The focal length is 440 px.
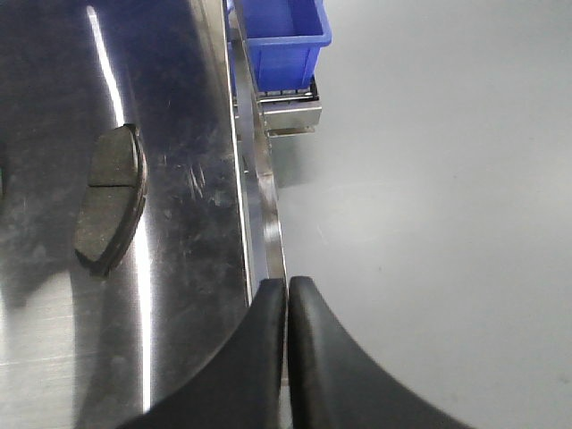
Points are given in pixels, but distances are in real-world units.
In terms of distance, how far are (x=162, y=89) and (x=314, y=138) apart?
103.9 cm

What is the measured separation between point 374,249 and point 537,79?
881mm

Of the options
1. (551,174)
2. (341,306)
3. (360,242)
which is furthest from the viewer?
(551,174)

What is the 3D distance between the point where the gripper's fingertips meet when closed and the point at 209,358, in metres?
0.159

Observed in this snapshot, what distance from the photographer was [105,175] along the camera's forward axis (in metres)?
0.300

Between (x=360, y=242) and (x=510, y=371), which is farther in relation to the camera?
(x=360, y=242)

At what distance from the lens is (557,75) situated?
1.527m

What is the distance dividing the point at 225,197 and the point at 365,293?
916 mm

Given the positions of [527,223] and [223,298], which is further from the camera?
[527,223]

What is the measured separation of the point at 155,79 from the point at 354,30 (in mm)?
1426

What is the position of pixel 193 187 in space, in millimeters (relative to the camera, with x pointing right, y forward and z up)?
(-64, 307, 9)

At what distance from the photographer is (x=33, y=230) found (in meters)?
0.303

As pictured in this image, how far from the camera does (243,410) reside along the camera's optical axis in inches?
2.41

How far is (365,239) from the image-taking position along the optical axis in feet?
4.000

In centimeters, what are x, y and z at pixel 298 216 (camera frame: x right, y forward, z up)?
(3.5, 124.3, -4.5)

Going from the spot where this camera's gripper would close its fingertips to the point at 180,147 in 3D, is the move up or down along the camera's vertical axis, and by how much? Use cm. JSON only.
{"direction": "up", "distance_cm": 6.9}

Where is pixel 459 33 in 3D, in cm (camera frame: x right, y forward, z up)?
(63.8, 162.8, 61.5)

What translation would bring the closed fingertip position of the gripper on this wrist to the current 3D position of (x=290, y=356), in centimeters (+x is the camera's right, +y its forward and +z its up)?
(0.1, -1.7, -0.6)

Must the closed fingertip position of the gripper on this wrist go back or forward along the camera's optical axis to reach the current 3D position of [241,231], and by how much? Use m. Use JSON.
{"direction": "forward", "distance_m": 0.173}

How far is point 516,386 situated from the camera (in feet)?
3.130

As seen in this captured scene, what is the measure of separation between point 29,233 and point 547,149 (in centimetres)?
146.6

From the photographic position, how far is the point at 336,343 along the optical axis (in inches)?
3.26

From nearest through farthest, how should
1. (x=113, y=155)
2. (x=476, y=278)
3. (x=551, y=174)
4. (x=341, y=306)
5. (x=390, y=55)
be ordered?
(x=113, y=155), (x=341, y=306), (x=476, y=278), (x=551, y=174), (x=390, y=55)

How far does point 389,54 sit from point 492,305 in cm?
94.7

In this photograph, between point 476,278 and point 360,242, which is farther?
point 360,242

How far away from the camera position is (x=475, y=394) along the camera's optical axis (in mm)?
993

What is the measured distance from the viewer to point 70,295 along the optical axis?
0.284m
